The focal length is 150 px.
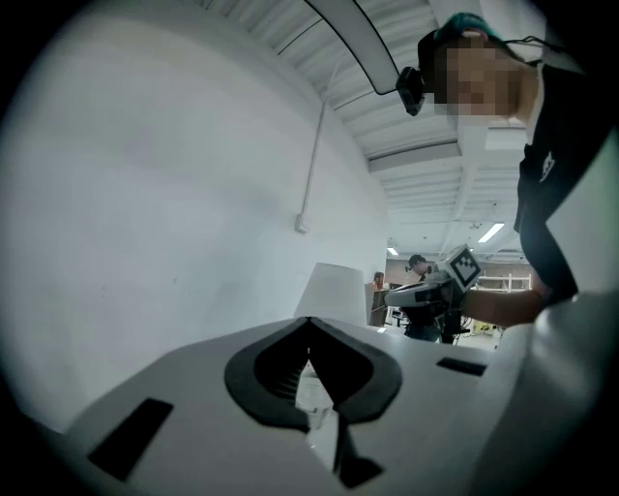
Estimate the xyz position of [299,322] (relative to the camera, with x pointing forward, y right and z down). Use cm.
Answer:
(9.9, -0.6, 5.4)

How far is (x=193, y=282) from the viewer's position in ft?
1.444

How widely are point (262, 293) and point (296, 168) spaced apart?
721 mm

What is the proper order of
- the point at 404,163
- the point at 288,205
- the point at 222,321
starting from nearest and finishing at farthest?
the point at 222,321 < the point at 288,205 < the point at 404,163

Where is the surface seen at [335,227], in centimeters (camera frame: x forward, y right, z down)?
(109.7, 20.8, -15.6)

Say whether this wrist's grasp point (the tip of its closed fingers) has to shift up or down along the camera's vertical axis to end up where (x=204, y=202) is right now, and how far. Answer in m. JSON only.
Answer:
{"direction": "up", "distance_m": 0.221}

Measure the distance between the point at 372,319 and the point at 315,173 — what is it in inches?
67.18

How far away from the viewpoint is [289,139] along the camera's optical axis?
76.1 centimetres

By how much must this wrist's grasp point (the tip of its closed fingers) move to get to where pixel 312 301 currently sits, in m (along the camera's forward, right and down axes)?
(0.256, 0.005, 0.088)

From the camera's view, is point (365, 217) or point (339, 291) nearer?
point (339, 291)

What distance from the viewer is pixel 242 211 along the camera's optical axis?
0.582 meters

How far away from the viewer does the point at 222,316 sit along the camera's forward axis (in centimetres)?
50.9

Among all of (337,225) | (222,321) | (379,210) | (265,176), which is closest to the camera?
(222,321)

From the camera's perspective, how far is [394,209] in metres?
2.901

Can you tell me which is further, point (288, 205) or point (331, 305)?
point (288, 205)

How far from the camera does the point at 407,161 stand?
57.30 inches

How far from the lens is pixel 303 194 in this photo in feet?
2.784

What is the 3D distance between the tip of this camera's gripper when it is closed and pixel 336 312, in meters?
0.256

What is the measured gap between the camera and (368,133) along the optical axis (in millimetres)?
1390

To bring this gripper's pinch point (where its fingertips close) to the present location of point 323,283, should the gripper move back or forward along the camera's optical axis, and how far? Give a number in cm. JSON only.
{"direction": "forward", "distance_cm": 26.4}

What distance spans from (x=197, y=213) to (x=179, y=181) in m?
0.139

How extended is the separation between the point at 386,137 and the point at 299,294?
1.959 metres

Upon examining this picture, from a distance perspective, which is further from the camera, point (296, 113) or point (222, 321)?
point (296, 113)

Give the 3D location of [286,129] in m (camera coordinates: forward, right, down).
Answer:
(0.744, -0.129, -0.723)

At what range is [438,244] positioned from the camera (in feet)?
13.079

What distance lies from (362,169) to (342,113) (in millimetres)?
671

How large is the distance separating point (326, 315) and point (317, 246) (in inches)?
24.79
